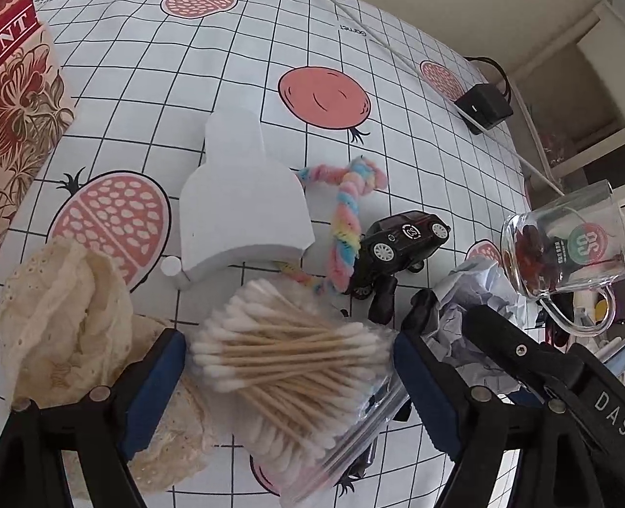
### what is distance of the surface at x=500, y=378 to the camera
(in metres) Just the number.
0.103

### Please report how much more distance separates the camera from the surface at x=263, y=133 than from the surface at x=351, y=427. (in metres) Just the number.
0.058

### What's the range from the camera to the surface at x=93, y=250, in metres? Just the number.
0.109

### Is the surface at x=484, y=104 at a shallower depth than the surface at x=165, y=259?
no

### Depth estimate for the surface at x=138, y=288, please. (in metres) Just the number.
0.115

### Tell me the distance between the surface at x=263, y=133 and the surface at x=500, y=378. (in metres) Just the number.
0.172

